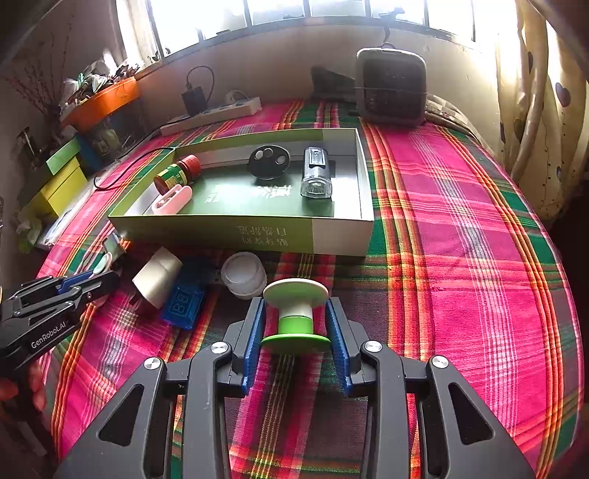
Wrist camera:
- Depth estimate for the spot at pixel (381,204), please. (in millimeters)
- 186 mm.
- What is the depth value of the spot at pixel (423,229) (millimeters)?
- 162 mm.
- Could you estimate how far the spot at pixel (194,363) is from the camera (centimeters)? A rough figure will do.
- 7 cm.
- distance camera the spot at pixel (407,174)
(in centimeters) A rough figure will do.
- 21 cm.
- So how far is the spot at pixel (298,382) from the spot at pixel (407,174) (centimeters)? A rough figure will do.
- 22 cm.
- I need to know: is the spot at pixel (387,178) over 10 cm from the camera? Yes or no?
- Yes.
